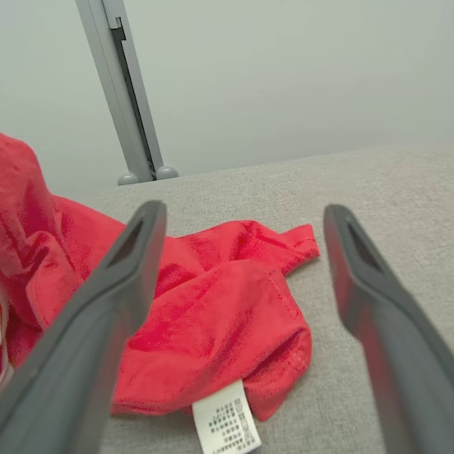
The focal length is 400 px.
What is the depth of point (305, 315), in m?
0.24
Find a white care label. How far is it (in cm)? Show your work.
Position in the image: (228, 433)
Edge pixels: (197, 433), (251, 416)
Apparent span = sqrt((251 - 197)**2 + (433 - 416)**2) = 57 px
Physical span ~ 2.5 cm
Distance from the camera = focal length * physical span / apparent span = 400 * 2.5 / 57 = 17.5 cm
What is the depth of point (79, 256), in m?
0.24
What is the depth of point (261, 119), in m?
0.69
